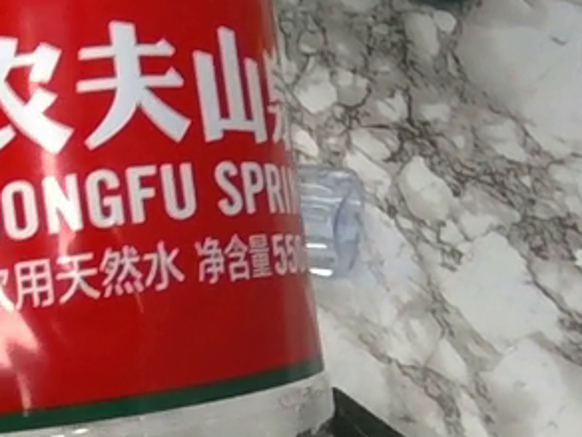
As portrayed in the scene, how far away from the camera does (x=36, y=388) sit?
8.8cm

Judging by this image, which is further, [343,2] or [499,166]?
[343,2]

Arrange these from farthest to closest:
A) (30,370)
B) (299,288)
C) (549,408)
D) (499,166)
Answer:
(499,166), (549,408), (299,288), (30,370)

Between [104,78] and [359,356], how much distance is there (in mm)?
357

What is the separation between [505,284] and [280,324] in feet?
1.153

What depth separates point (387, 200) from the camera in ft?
1.561

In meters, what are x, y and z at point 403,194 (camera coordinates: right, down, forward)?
(0.057, -0.012, 0.475)

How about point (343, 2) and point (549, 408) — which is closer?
point (549, 408)

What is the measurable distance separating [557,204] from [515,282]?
46mm

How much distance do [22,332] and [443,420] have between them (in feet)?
1.143

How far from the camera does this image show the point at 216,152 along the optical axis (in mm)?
100

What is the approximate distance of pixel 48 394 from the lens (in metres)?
0.088

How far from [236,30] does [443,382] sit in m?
0.338

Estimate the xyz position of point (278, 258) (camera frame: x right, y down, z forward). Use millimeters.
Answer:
(-2, 5, 105)

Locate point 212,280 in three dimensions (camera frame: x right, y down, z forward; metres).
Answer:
(-0.009, 0.007, 0.096)

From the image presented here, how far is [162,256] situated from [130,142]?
1.3cm

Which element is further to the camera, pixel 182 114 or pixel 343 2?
pixel 343 2

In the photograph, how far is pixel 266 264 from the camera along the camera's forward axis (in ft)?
0.337

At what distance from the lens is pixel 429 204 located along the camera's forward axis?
469mm

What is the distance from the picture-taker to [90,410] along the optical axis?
3.47 inches

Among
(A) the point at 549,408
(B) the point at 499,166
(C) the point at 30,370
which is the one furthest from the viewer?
(B) the point at 499,166

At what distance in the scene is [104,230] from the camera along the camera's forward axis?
0.302ft

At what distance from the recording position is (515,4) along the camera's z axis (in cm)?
51.5
